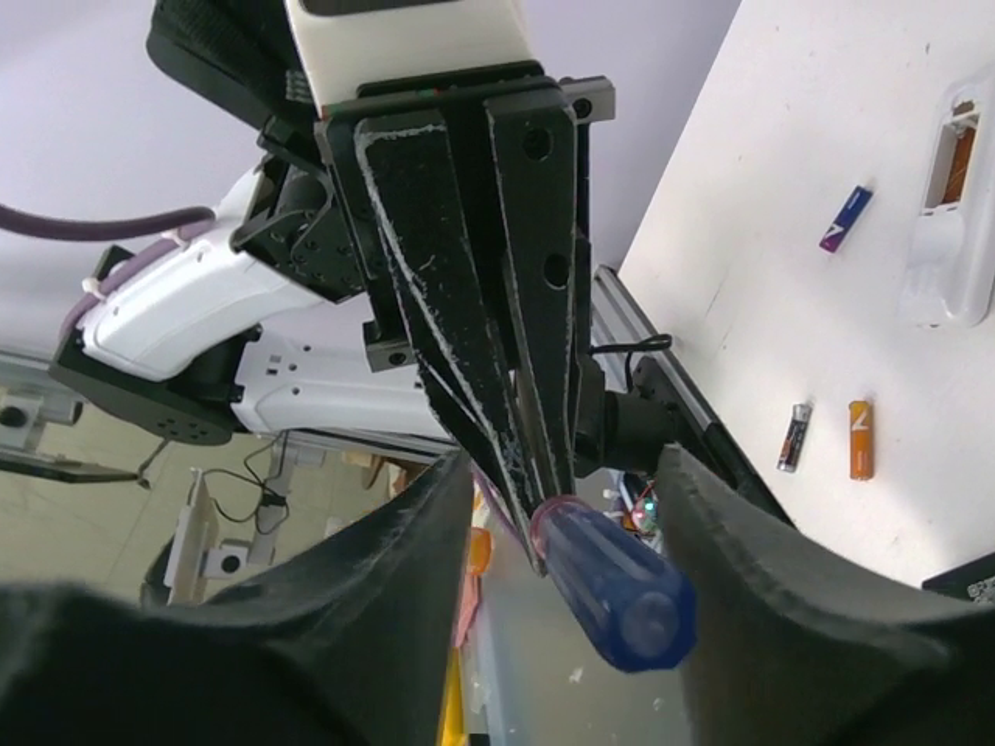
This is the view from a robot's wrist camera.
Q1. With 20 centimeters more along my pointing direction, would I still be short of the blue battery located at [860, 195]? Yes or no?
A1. Yes.

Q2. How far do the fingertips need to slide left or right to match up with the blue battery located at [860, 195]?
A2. Right by 17.7 centimeters.

